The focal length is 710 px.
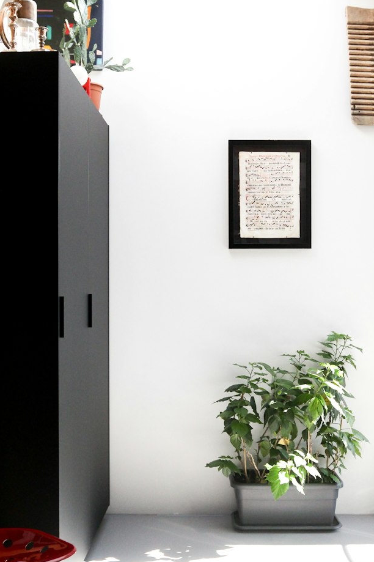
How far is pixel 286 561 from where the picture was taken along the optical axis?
10.6ft

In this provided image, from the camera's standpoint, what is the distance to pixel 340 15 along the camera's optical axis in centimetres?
401

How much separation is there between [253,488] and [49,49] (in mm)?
2317

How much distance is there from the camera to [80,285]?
314cm

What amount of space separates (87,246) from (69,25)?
1.28m

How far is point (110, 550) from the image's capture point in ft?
11.1

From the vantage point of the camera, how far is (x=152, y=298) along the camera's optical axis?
13.1 ft

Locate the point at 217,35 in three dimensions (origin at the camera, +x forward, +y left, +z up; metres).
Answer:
(4.02, -0.17, 1.36)

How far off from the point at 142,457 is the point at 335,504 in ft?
3.57

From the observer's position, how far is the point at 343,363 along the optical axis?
3817 millimetres

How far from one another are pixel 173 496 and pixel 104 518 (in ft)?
1.32

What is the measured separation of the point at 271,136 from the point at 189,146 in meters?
0.46

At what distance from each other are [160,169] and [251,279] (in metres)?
0.80

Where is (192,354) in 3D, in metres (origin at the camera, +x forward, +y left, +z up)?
(3.99, -0.03, -0.41)

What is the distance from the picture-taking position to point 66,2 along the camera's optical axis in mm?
3746

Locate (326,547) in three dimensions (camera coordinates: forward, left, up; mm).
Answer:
(3418, -679, -1301)

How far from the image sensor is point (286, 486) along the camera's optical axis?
11.1 feet

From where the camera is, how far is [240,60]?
401 cm
